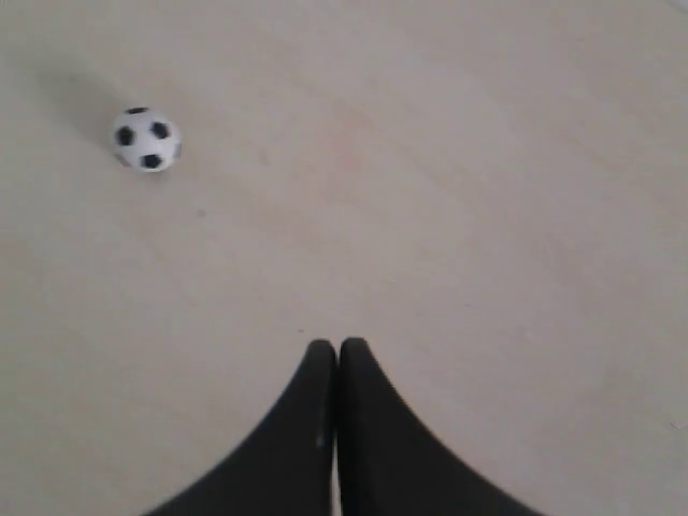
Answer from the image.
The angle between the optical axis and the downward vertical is 16 degrees.
